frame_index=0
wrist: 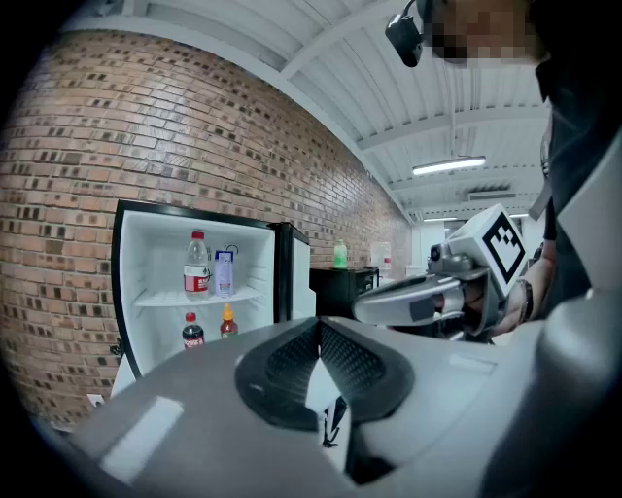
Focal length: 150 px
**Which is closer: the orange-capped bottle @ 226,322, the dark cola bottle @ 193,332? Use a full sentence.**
Comparing how far the orange-capped bottle @ 226,322 and the dark cola bottle @ 193,332 are from the camera, the nearer is the dark cola bottle.

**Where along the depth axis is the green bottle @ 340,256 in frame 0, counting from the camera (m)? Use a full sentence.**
Seen from the camera, the green bottle @ 340,256 in frame 0 lies at a depth of 1.09 meters.

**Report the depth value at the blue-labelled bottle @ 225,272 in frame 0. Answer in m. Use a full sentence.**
Looking through the camera, the blue-labelled bottle @ 225,272 in frame 0 is about 0.37 meters away.

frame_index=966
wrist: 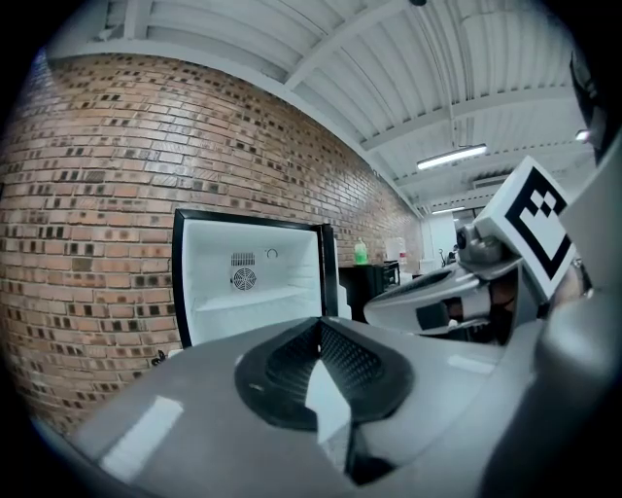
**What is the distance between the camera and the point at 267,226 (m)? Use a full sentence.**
Relative to the camera, the point at 267,226 sits at a depth of 0.38 meters.

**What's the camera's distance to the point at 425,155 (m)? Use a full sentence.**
The point at 425,155 lies at roughly 2.15 meters from the camera.

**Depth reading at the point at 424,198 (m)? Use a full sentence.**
The point at 424,198 is at a depth of 3.91 meters.

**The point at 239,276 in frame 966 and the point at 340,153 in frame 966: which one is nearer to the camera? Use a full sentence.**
Of the point at 239,276 in frame 966 and the point at 340,153 in frame 966, nearest the camera position is the point at 239,276 in frame 966.

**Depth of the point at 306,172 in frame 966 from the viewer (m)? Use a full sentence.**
The distance from the camera to the point at 306,172 in frame 966 is 1.04 meters.

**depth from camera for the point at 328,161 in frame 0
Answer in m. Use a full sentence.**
The point at 328,161 in frame 0 lies at roughly 1.29 meters from the camera.

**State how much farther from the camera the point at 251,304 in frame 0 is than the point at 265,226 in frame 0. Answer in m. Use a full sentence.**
Relative to the camera, the point at 251,304 in frame 0 is deeper than the point at 265,226 in frame 0 by 0.09 meters.

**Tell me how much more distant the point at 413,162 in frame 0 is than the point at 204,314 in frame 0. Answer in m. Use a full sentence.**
Compared with the point at 204,314 in frame 0, the point at 413,162 in frame 0 is farther from the lens by 1.84 meters.

